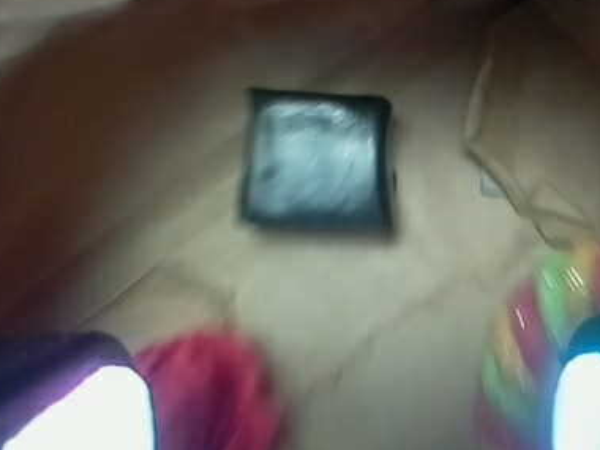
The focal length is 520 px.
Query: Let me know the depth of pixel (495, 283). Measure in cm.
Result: 15.9 cm
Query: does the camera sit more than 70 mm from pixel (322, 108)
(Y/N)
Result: Y
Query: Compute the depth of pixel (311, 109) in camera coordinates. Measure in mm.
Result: 156 mm
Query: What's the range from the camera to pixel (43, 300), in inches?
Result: 7.1 in
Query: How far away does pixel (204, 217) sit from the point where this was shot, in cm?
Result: 18.1 cm
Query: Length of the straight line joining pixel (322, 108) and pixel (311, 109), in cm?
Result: 0.3 cm
